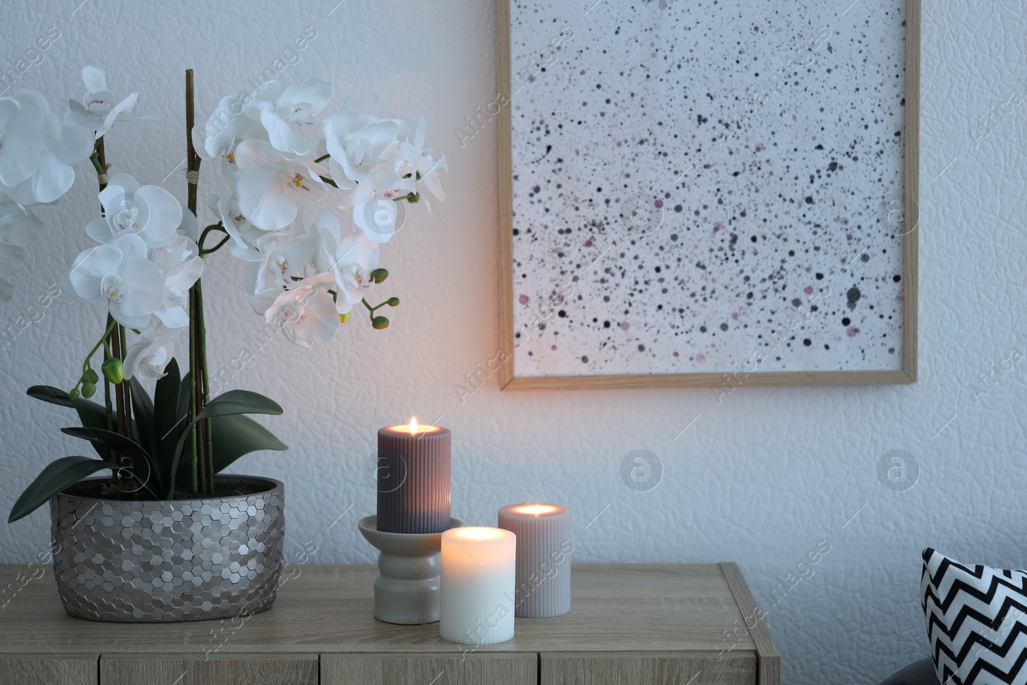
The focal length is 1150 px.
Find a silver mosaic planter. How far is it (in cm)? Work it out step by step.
Pixel: (169, 554)
Edge pixels: (54, 562), (280, 547)
Size in pixels = sqrt((280 - 54)^2 + (562 - 547)^2) = 226 px
Actual size ≈ 21.0 cm
Distance = focal length * actual size / size in pixels = 1150 * 21.0 / 226 = 106.9 cm
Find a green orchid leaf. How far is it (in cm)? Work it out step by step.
Pixel: (223, 409)
Edge pixels: (167, 489), (258, 392)
Size in pixels = sqrt((258 - 167)^2 + (489 - 392)^2) = 133 px
Actual size ≈ 12.4 cm
Distance = focal length * actual size / size in pixels = 1150 * 12.4 / 133 = 107.2 cm
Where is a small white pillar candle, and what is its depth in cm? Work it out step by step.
Pixel: (477, 585)
Edge pixels: (475, 644), (480, 527)
Size in pixels = sqrt((480 - 475)^2 + (644 - 527)^2) = 117 px
Actual size ≈ 10.7 cm
Distance = focal length * actual size / size in pixels = 1150 * 10.7 / 117 = 105.2 cm
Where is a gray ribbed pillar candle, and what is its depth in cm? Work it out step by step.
Pixel: (540, 558)
Edge pixels: (535, 504), (547, 616)
Size in pixels = sqrt((547 - 535)^2 + (616 - 504)^2) = 113 px
Actual size ≈ 11.0 cm
Distance = focal length * actual size / size in pixels = 1150 * 11.0 / 113 = 111.9 cm
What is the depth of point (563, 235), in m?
1.29
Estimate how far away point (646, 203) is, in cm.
129.2
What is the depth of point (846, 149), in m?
1.29
